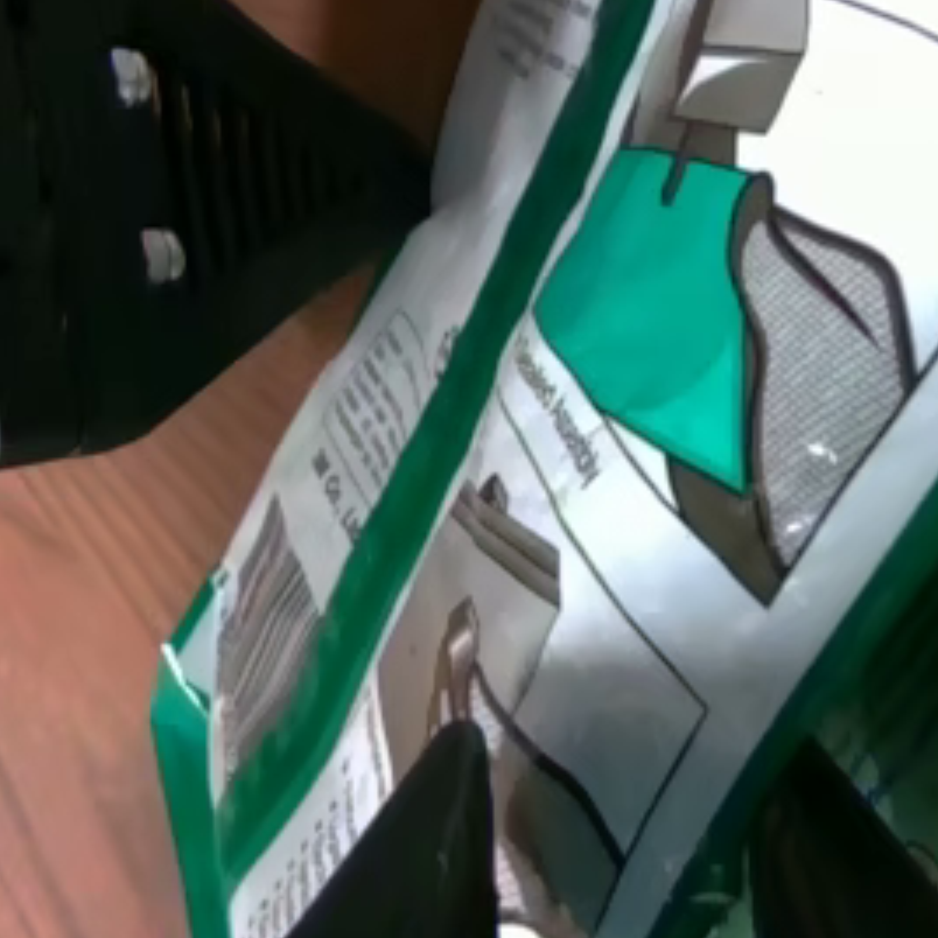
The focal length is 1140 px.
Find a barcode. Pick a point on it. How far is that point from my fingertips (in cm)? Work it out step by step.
Where the fingertips would meet: at (586, 815), depth ≈ 9.5 cm
Barcode: at (267, 628), depth ≈ 17.5 cm
Forward = object depth − fingertip depth = 17.5 − 9.5 = 8.0 cm
Right of the fingertips ≈ -4.9 cm
Down from the fingertips ≈ 0.1 cm
Distance = √(forward² + right² + down²) = √(8.0² + (-4.9)² + 0.1²) = 9.4 cm
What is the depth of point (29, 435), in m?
0.111
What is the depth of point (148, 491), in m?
0.250
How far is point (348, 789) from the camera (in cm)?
13.9
